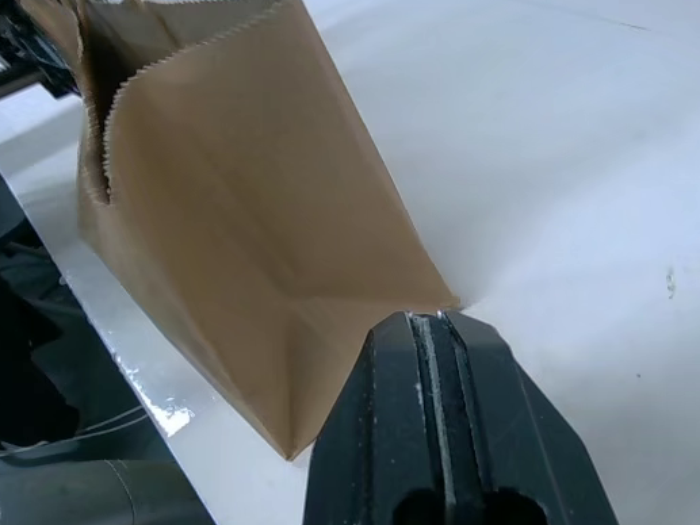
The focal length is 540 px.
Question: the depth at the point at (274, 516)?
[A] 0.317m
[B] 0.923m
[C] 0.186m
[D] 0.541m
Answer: C

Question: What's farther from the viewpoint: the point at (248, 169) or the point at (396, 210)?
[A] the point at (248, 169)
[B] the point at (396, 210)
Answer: B

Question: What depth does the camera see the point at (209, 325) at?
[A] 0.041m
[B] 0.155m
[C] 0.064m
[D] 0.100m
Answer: B

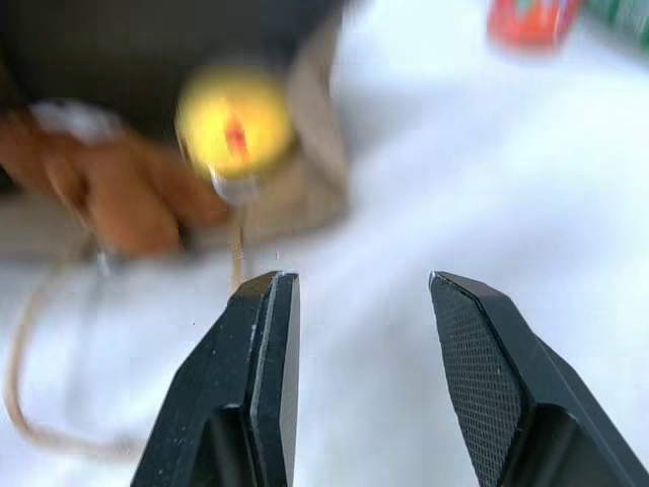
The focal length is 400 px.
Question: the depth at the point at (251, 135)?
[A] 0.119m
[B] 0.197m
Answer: B

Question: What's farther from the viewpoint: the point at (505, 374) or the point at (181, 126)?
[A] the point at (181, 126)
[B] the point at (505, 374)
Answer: A

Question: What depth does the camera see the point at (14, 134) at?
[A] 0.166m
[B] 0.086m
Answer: A

